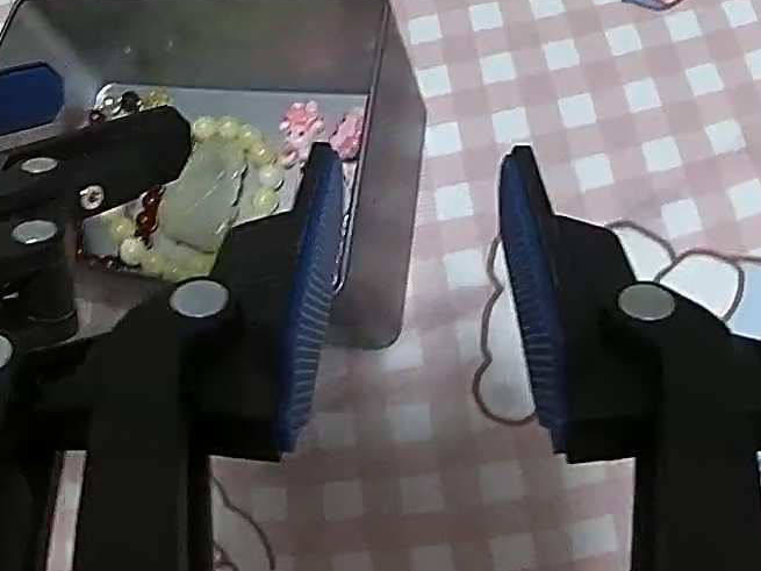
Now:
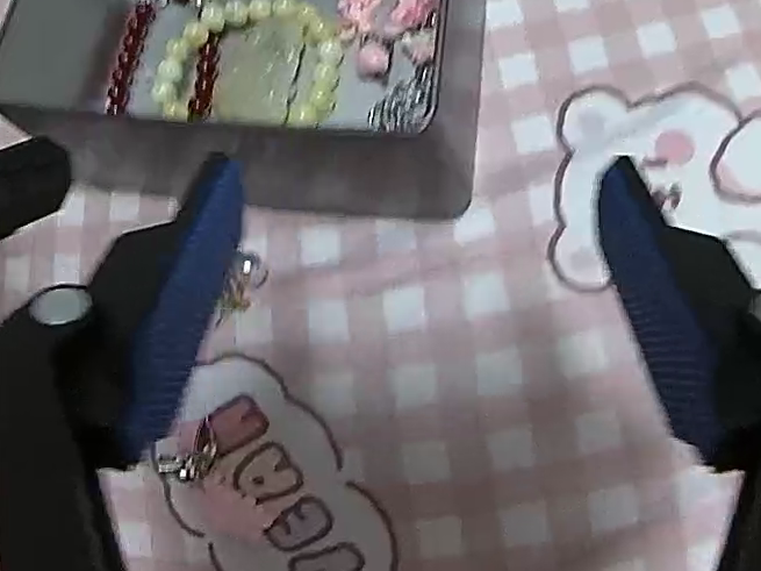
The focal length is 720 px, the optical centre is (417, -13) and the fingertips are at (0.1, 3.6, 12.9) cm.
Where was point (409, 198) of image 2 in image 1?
[336, 334]
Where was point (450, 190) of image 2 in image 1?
[374, 329]
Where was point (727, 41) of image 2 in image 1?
[668, 175]
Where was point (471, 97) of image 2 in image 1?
[402, 228]
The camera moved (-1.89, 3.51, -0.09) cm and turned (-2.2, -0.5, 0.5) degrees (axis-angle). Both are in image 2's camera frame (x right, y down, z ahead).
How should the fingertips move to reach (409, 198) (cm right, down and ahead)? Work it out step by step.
Same point in image 1: (336, 334)
Lens distortion: too large to triangulate
Depth: about 19.8 cm
Right of the camera: about -0.2 cm
Down from the camera: about 6.0 cm
Offset = (right, down, depth) - fingertips = (-0.2, 6.0, 19.8) - (0.1, 3.6, 12.9) = (-0.3, 2.4, 6.9) cm
Would the fingertips close on that exact spot? no
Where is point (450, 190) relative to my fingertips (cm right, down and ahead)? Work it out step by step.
Same point in image 1: (374, 329)
Lens distortion: too large to triangulate
Depth: about 19.6 cm
Right of the camera: about 0.9 cm
Down from the camera: about 5.7 cm
Offset = (right, down, depth) - fingertips = (0.9, 5.7, 19.6) - (0.1, 3.6, 12.9) = (0.8, 2.1, 6.7) cm
Would the fingertips close on that exact spot? no
